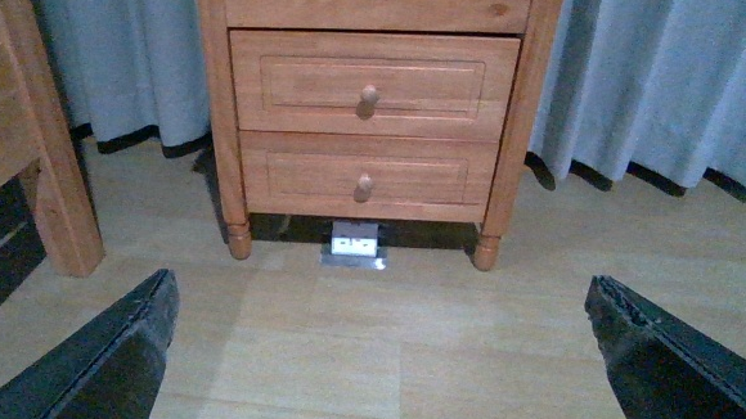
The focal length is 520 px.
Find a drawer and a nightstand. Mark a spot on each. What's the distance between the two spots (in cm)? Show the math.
Drawer: at (301, 81), depth ≈ 66.2 cm
Nightstand: at (376, 64), depth ≈ 64.4 cm
Gap across the image ≈ 9.6 cm
Depth gap = 66.2 - 64.4 = 1.8 cm
Straight-line distance = √(gap across the image² + depth gap²) = √(9.6² + 1.8²) = 9.8 cm
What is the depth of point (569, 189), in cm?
106.4
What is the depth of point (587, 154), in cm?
105.2
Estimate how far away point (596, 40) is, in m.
0.861
